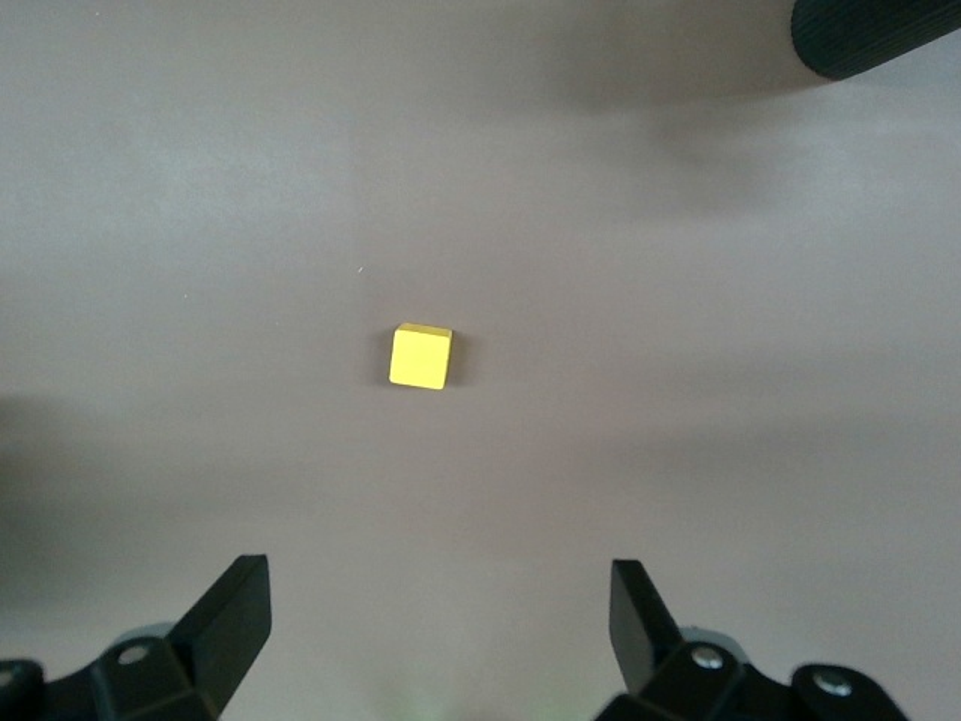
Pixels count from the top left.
**Question:** Which way and how far, horizontally and vertically, to line the fingers up with the block?
**Answer:** left by 41 millimeters; up by 32 millimeters

